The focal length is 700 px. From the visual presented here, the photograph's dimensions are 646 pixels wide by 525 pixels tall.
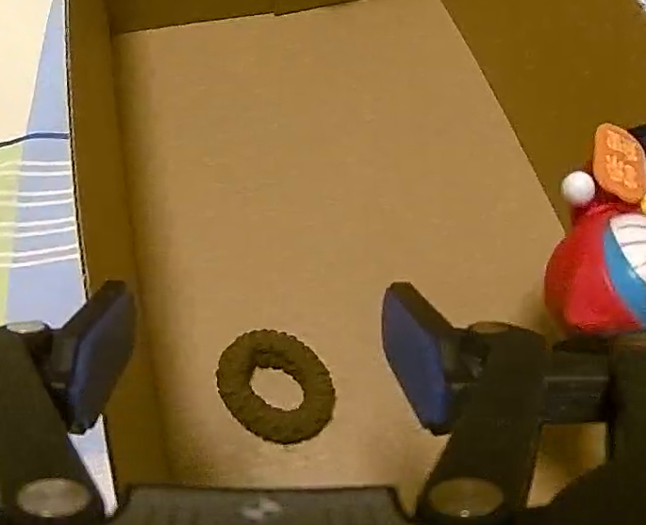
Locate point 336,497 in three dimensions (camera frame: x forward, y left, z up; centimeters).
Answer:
(6.6, -0.2, -2.3)

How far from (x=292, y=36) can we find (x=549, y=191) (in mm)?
169

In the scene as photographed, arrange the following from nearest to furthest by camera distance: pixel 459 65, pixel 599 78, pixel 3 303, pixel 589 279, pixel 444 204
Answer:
1. pixel 589 279
2. pixel 599 78
3. pixel 3 303
4. pixel 444 204
5. pixel 459 65

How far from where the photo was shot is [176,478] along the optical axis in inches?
10.70

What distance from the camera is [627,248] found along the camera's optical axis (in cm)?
17.9

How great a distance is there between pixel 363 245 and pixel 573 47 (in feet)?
0.43

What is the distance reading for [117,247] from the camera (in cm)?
25.0

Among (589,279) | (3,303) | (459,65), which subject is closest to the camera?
(589,279)

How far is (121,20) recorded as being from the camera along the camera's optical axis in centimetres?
37.1

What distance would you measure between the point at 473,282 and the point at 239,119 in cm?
14.5

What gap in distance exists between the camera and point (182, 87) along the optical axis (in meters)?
0.36

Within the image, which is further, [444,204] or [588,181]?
[444,204]

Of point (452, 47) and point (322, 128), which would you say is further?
point (452, 47)

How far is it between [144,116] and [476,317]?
19.6 centimetres

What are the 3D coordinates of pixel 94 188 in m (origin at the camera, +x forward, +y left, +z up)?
(0.214, 0.072, 0.022)

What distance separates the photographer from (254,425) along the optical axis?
27.9 cm

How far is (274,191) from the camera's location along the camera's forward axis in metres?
0.34

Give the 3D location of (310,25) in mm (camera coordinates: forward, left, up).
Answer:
(393, 6, 137)

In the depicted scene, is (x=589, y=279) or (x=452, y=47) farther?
(x=452, y=47)

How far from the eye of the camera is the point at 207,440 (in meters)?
0.28

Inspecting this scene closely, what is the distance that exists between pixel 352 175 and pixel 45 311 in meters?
0.16

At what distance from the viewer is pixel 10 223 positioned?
32.7 cm

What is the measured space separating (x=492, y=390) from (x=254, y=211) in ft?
0.84
